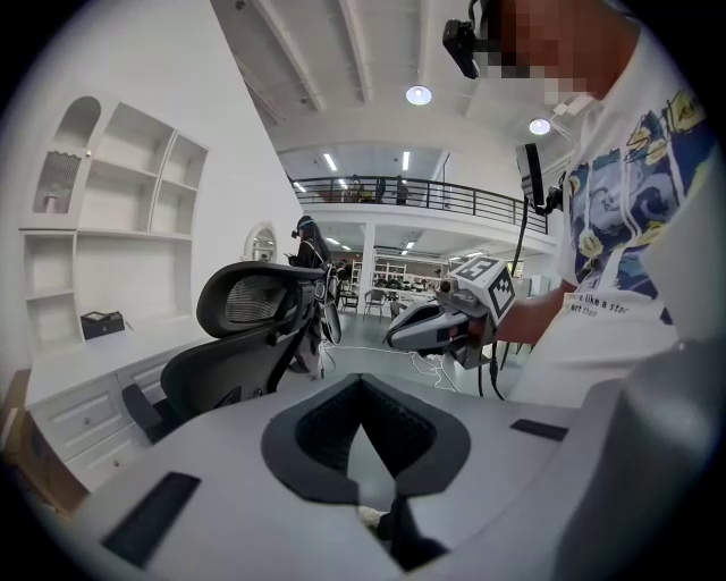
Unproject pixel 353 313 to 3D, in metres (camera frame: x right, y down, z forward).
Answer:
(-0.216, 0.617, 4.305)

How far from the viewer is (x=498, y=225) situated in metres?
3.579

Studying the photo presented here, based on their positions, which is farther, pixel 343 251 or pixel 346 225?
pixel 343 251

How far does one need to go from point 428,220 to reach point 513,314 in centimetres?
433.1

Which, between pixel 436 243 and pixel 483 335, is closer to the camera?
pixel 483 335

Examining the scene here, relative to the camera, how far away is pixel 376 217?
13.452 feet

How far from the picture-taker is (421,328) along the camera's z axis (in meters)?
0.197

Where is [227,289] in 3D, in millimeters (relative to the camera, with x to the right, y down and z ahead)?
(-244, 1, 264)

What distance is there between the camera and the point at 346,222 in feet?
14.188

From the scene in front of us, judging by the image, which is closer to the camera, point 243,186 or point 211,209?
point 211,209

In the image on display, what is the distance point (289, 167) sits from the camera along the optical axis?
15.173ft

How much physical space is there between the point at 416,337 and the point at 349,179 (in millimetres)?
5296

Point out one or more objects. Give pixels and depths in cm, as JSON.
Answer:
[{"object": "chair", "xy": [247, 325], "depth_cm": 31.0}]

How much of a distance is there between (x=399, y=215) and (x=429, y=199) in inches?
36.56

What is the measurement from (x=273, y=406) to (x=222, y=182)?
1836mm

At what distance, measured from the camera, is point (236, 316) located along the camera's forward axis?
0.962ft

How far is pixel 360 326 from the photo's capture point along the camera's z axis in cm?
339.3

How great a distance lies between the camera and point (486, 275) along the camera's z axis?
0.193 meters
